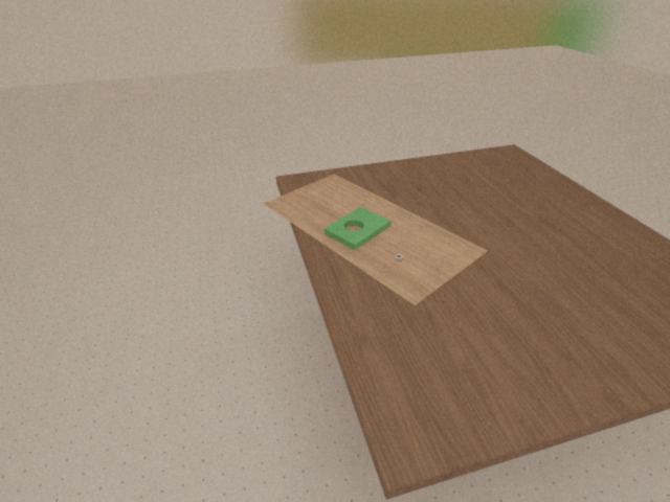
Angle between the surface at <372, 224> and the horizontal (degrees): 1°
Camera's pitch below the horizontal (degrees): 37°
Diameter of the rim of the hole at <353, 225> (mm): 51 mm
